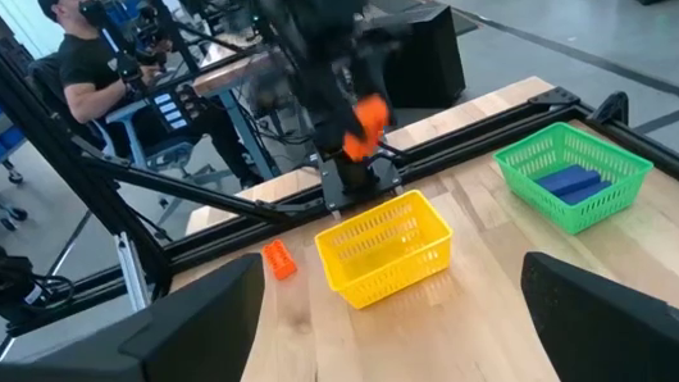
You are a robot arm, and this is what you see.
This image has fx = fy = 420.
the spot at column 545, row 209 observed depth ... 498 mm
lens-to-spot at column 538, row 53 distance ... 2917 mm
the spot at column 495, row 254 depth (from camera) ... 492 mm
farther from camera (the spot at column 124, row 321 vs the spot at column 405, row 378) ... The spot at column 405, row 378
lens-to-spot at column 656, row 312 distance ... 67 mm
